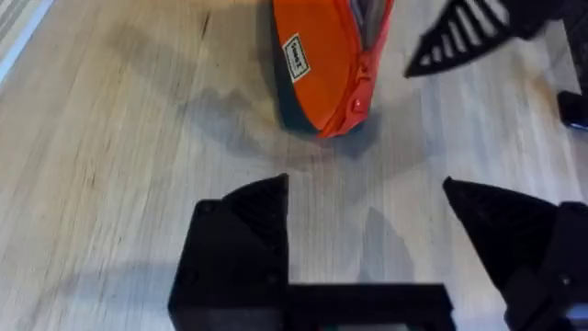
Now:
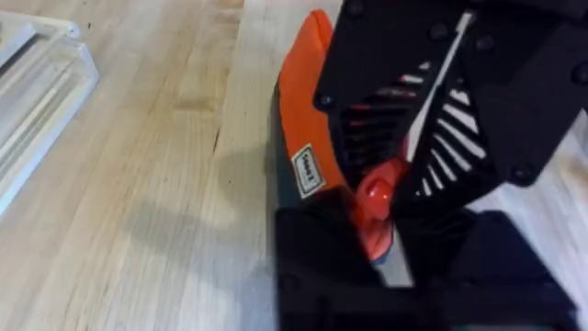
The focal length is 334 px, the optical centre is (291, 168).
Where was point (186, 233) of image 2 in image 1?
[177, 107]
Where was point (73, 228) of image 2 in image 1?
[74, 93]
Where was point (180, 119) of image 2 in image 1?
[171, 1]
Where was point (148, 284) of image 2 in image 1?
[144, 145]
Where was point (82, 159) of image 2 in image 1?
[77, 31]
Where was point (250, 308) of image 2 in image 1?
[233, 171]
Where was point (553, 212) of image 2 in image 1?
[508, 119]
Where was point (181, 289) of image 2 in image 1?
[174, 151]
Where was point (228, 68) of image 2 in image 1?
out of view
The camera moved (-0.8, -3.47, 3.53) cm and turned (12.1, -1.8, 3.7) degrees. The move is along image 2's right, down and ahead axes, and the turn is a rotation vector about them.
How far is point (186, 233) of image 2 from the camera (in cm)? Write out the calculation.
Match in image 1: (177, 107)
Lens distortion: small
Corrected for the turn = (177, 107) rotated by (-12.1, 1.8, -3.7) degrees = (189, 185)
Parallax in y = 185 − 233 = -48 px
Pixels from centre = 185 − 168 = 17 px
Depth = (focal length × move down − pixels from centre × move ahead) / parallax = (334 × (-3.47) − 17 × 3.53) / (-48) = (-1158.98 − 60.01) / (-48) = -1218.99 / (-48) = 25.4 cm
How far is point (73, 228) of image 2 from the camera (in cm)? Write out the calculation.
Match in image 1: (74, 93)
Lens distortion: small
Corrected for the turn = (74, 93) rotated by (-12.1, 1.8, -3.7) degrees = (91, 179)
Parallax in y = 179 − 228 = -49 px
Pixels from centre = 179 − 168 = 11 px
Depth = (focal length × move down − pixels from centre × move ahead) / parallax = (334 × (-3.47) − 11 × 3.53) / (-49) = (-1158.98 − 38.83) / (-49) = -1197.81 / (-49) = 24.4 cm
